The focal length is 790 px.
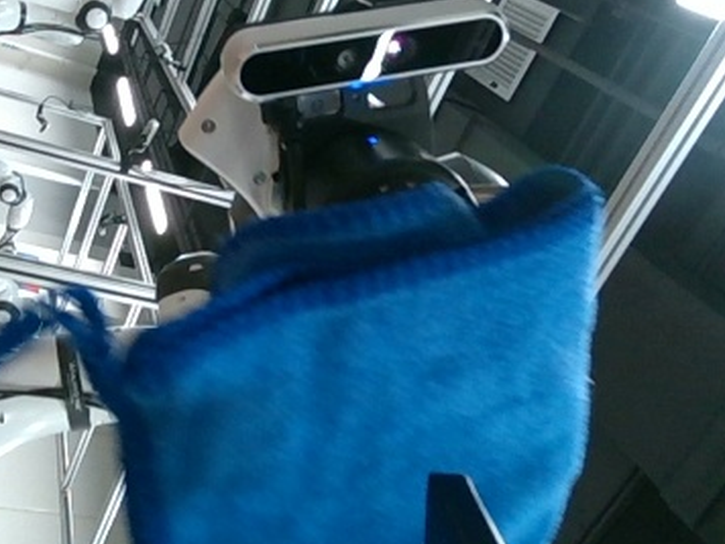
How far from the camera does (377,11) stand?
1.030ft

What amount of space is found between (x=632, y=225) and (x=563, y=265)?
986 millimetres

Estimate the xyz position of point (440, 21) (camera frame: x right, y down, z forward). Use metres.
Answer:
(0.030, -0.097, 0.306)

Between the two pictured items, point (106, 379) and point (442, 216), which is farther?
point (442, 216)

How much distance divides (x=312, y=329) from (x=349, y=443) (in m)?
0.033

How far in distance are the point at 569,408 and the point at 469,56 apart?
158 mm

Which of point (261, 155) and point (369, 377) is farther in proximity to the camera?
point (261, 155)

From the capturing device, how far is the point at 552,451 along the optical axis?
0.232 meters

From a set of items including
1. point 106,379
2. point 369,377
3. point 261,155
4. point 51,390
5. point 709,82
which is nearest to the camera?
point 106,379

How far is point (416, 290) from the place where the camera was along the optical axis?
19.0 centimetres

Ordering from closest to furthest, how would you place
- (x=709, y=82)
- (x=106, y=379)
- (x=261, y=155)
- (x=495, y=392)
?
(x=106, y=379), (x=495, y=392), (x=261, y=155), (x=709, y=82)

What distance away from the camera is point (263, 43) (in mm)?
300

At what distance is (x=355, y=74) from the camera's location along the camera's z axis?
1.044 feet

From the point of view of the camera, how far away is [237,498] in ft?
0.597

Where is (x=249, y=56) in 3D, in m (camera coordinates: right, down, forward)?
(-0.044, -0.084, 0.299)

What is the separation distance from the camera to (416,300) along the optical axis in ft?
0.627

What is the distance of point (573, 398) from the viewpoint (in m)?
0.230

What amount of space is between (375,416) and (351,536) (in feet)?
0.106

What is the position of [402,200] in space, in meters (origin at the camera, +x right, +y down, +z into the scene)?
(0.009, -0.018, 0.196)

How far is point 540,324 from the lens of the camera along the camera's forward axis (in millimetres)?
215

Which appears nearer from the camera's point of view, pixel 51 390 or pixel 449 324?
pixel 449 324

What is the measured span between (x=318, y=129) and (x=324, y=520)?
0.192m

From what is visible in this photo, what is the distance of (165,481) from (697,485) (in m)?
2.777
